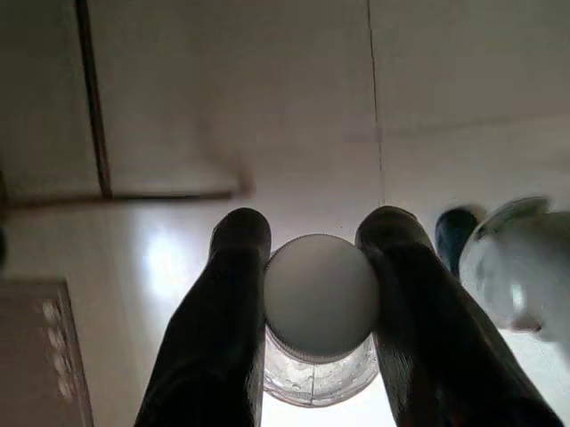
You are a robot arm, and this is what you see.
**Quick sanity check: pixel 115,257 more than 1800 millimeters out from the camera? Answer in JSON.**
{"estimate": false}

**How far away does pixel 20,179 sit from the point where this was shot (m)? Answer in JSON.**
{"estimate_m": 0.838}

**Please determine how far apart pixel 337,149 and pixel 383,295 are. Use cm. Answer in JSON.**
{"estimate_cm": 56.9}

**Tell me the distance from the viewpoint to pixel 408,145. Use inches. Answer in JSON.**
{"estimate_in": 23.2}

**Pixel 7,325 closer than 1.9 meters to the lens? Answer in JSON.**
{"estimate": true}

